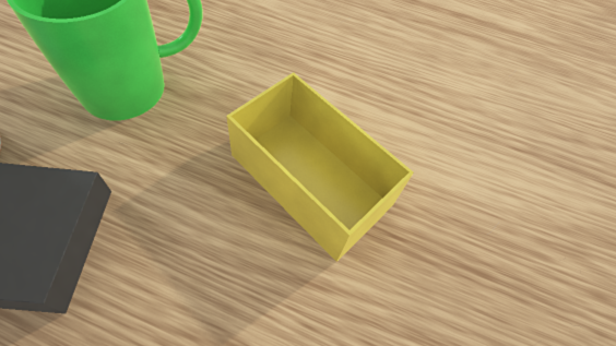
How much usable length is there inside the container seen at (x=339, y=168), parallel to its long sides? ~0.104m
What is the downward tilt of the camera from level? ~61°
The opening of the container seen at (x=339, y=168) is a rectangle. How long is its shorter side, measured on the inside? ~0.055m
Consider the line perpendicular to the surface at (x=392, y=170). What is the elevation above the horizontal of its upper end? ~0°
